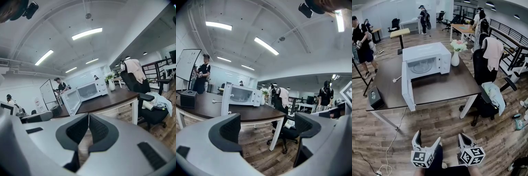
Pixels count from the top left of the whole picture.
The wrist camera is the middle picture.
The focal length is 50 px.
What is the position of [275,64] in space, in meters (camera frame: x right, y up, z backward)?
(0.912, 1.988, -4.057)

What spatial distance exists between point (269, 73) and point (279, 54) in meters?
1.904

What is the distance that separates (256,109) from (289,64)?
3365 mm

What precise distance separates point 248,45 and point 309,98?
17.336 ft

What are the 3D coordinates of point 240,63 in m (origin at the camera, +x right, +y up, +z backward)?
(-2.449, 2.577, -4.935)

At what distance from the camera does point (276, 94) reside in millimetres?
1005

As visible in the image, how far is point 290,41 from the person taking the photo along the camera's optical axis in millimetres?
1863

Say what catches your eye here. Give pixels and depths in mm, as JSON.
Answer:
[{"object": "microwave", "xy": [240, 96], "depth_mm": 656}]

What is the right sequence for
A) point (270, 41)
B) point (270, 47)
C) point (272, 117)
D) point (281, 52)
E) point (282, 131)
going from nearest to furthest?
point (272, 117) < point (282, 131) < point (270, 47) < point (270, 41) < point (281, 52)

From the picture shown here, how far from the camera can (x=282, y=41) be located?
2.044m

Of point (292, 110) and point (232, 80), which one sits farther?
point (232, 80)

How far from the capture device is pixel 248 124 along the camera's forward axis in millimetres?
383

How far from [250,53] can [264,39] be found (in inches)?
77.04

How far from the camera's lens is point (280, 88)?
1049 mm

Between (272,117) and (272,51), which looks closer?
(272,117)

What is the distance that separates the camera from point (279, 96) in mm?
991

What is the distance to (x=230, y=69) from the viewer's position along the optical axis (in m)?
4.475

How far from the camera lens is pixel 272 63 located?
4342 mm
